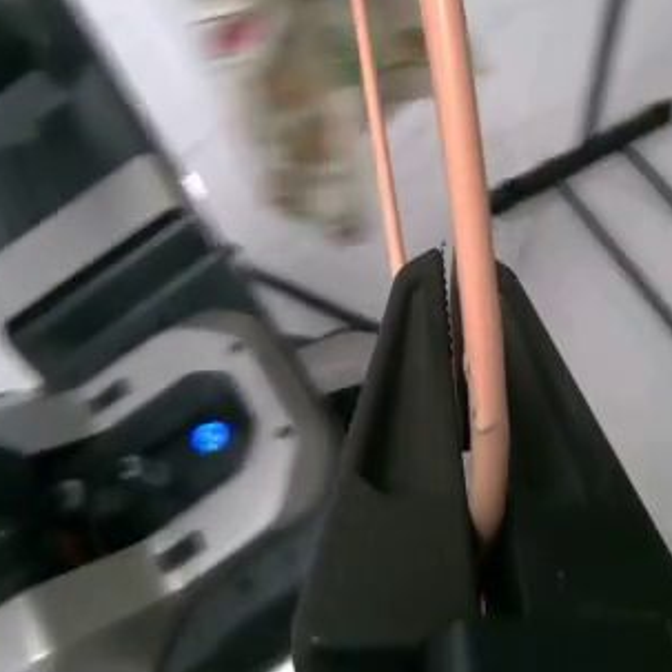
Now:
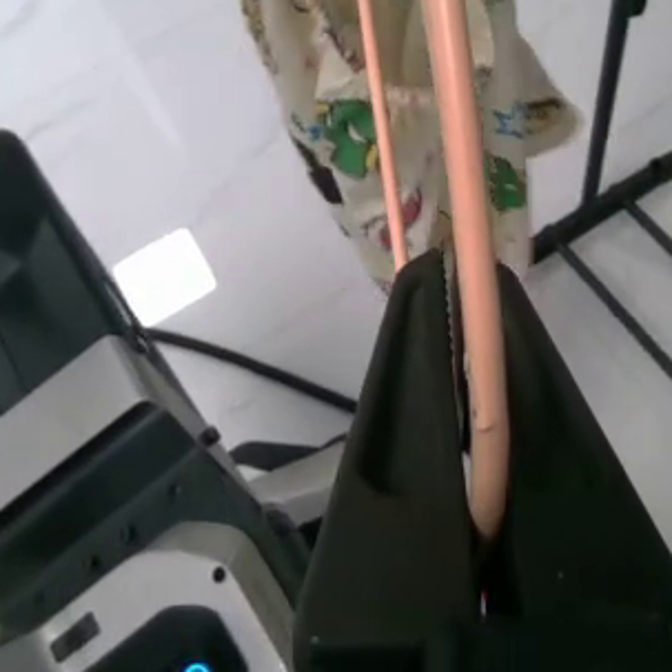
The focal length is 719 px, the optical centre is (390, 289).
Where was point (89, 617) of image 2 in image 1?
[127, 380]
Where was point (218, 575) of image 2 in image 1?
[235, 347]
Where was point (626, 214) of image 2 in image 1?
[622, 156]
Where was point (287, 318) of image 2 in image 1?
[293, 233]
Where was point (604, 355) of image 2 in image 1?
[592, 284]
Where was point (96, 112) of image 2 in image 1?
[118, 30]
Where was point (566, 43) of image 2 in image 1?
out of view
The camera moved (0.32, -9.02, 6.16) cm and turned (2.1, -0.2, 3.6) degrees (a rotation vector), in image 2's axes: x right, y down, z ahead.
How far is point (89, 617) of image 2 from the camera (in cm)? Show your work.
In image 1: (127, 380)
Lens distortion: small
Corrected for the turn = (127, 380) rotated by (-2.1, 0.2, -3.6) degrees = (135, 423)
Disparity in y = 423 − 617 = -194 px
Pixels from centre = 423 − 289 = 134 px
Depth = (focal length × move down − pixels from centre × move ahead) / disparity = (719 × (-9.02) − 134 × 6.16) / (-194) = (-6485.38 − 825.44) / (-194) = -7310.82 / (-194) = 37.7 cm
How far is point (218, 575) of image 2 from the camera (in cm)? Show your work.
In image 1: (235, 347)
Lens distortion: small
Corrected for the turn = (235, 347) rotated by (-2.1, 0.2, -3.6) degrees = (242, 383)
Disparity in y = 383 − 575 = -192 px
Pixels from centre = 383 − 289 = 94 px
Depth = (focal length × move down − pixels from centre × move ahead) / disparity = (719 × (-9.02) − 94 × 6.16) / (-192) = (-6485.38 − 579.04) / (-192) = -7064.42 / (-192) = 36.8 cm
